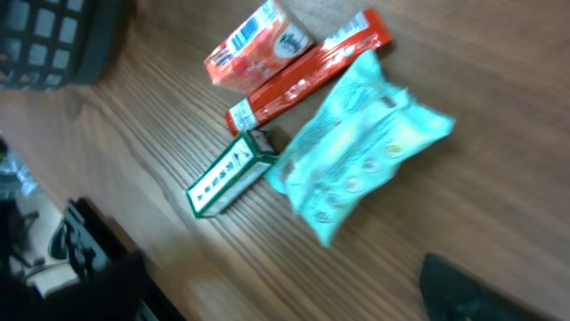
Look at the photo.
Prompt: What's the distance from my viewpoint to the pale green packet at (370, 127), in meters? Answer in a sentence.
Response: The pale green packet at (370, 127) is at a depth of 0.188 meters.

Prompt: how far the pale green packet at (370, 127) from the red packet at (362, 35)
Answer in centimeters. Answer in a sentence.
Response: A straight line from the pale green packet at (370, 127) to the red packet at (362, 35) would be 7.5 centimeters long.

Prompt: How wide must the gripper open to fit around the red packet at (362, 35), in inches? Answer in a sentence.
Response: The red packet at (362, 35) is approximately 1.1 inches in width.

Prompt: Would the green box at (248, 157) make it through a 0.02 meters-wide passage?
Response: Nope.

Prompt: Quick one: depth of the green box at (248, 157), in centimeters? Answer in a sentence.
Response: Along the camera's viewing axis, the green box at (248, 157) is 24.0 centimeters out.

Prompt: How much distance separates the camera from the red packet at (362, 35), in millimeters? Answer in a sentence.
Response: Relative to the camera, the red packet at (362, 35) sits at a depth of 212 millimeters.

